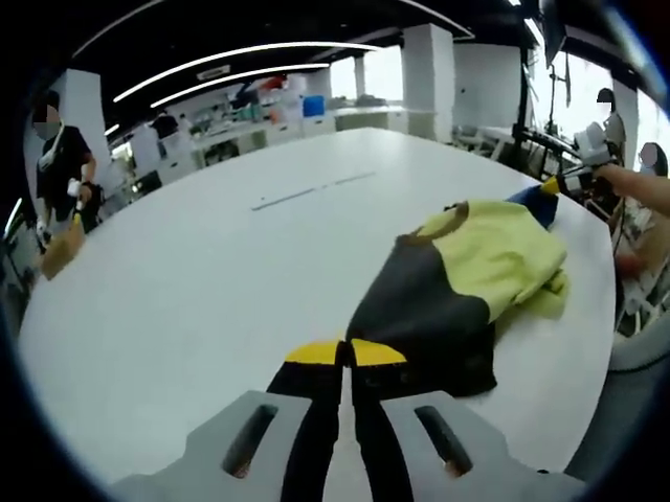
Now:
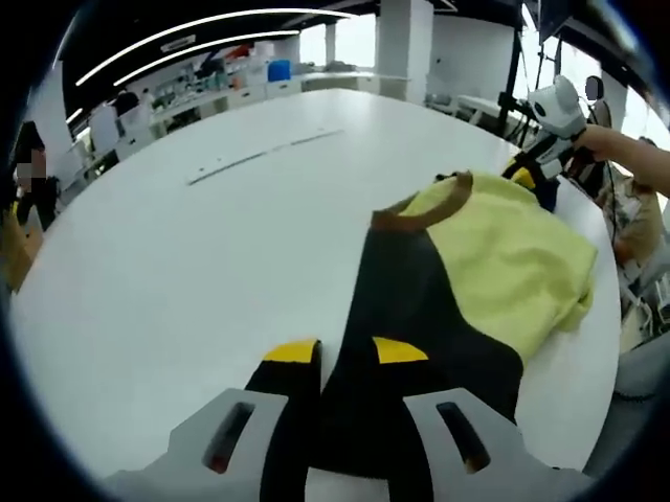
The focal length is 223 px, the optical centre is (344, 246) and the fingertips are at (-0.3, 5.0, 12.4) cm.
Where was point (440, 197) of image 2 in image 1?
[444, 221]
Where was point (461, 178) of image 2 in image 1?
[459, 208]
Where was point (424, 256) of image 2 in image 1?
[431, 263]
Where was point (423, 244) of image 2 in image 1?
[429, 251]
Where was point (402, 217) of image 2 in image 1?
[417, 236]
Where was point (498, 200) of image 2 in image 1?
[489, 219]
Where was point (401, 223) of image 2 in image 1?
[414, 240]
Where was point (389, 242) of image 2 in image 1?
[403, 254]
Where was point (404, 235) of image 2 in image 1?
[414, 247]
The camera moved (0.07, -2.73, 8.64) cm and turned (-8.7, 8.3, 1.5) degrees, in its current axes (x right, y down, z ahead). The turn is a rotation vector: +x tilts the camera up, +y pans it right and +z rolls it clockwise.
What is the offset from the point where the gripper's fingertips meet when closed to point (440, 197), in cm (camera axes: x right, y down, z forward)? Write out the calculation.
Same point in image 1: (444, 221)
Lens distortion: too large to triangulate
Depth by eye ≈ 19.8 cm
Right of the camera ≈ 9.3 cm
Down from the camera ≈ -4.8 cm
Offset = (right, down, depth) - fingertips = (9.3, -4.8, 19.8) - (-0.3, 5.0, 12.4) = (9.6, -9.8, 7.4) cm
Between the fingers? no
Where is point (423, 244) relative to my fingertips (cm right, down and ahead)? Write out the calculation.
Same point in image 1: (429, 251)
Lens distortion: too large to triangulate
Depth by eye ≈ 16.8 cm
Right of the camera ≈ 6.2 cm
Down from the camera ≈ -0.2 cm
Offset = (right, down, depth) - fingertips = (6.2, -0.2, 16.8) - (-0.3, 5.0, 12.4) = (6.5, -5.2, 4.4) cm
Between the fingers? no
